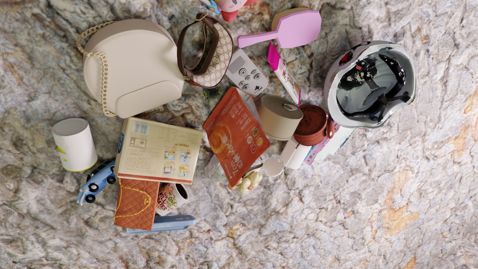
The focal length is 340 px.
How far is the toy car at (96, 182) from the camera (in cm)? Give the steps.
Endpoints: (77, 200), (114, 166)
Actual span ≈ 13.0 cm
Span in pixels = √((114 − 77)² + (200 − 166)²) = 50 px
Distance = focal length × actual span / span in pixels = 340 × 13.0 / 50 = 88.4 cm
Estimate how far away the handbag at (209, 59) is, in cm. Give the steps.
Endpoints: (205, 13), (205, 88)
Actual span ≈ 17.1 cm
Span in pixels = 88 − 13 = 75 px
Distance = focal length × actual span / span in pixels = 340 × 17.1 / 75 = 77.5 cm
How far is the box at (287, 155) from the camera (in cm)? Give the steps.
Endpoints: (267, 176), (302, 145)
Actual span ≈ 15.1 cm
Span in pixels = √((302 − 267)² + (176 − 145)²) = 47 px
Distance = focal length × actual span / span in pixels = 340 × 15.1 / 47 = 109.2 cm
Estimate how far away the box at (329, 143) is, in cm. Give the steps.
Endpoints: (343, 126), (309, 165)
Actual span ≈ 17.2 cm
Span in pixels = √((343 − 309)² + (165 − 126)²) = 52 px
Distance = focal length × actual span / span in pixels = 340 × 17.2 / 52 = 112.5 cm
